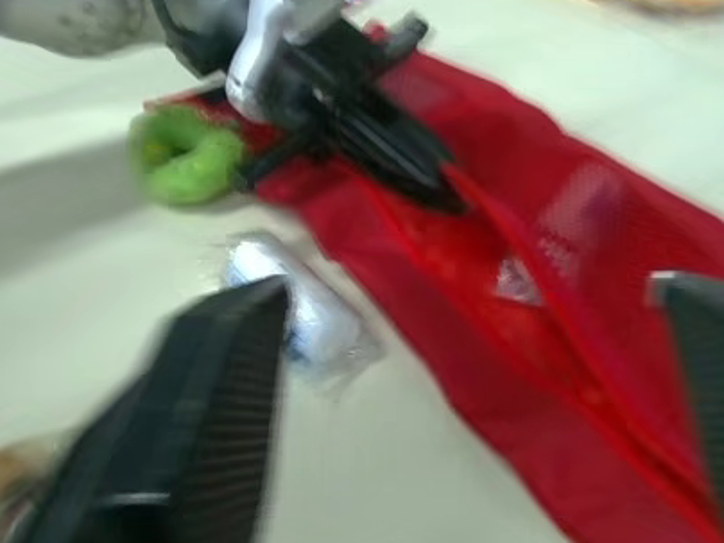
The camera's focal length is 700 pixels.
Guess how far pixel (690, 192) is from the lens. A rough figure will do. Tell me briefly. Roughly 38 cm.
Measure how far pixel (690, 192) and pixel (581, 348) are from each other. A rough figure will do. Tell me briefly. approx 16 cm
Say how far pixel (45, 6) is from pixel (597, 413). A rough figure will do. Tell me briefly. Somewhere around 30 cm.
Is pixel (597, 413) at less than 16 cm from the camera? No
Give me the depth of pixel (581, 348). A rough figure will do. Tell me briefly. Close to 28 cm.
From the camera, how far is pixel (377, 90)? A rough figure will do. Tell me briefly. About 34 cm from the camera.
Where along the depth axis is pixel (45, 6), counting from the camera? A rough figure will do. Tell me briefly. Roughly 32 cm.
Checking: how far is pixel (549, 337) from my camera right now? A rough figure will do. Answer in a sentence. It's 29 cm away.
